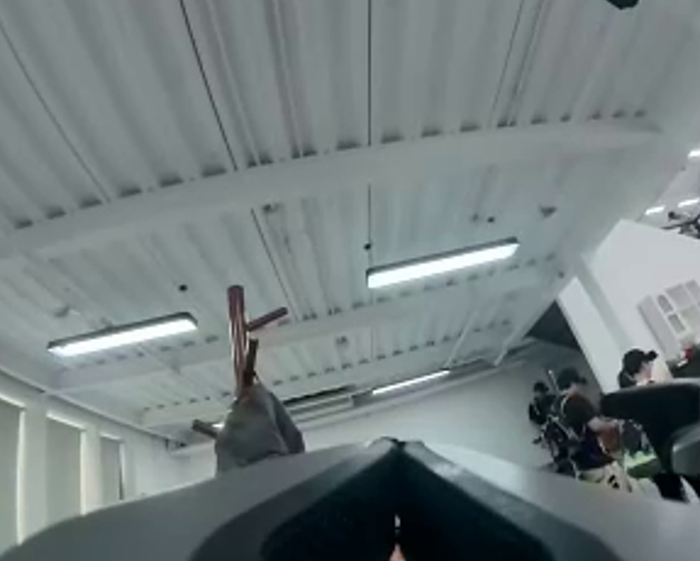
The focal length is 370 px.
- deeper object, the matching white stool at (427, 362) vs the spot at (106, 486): can't see any matching white stool
- camera-to-distant cap at (259, 428) distance: 0.50 meters
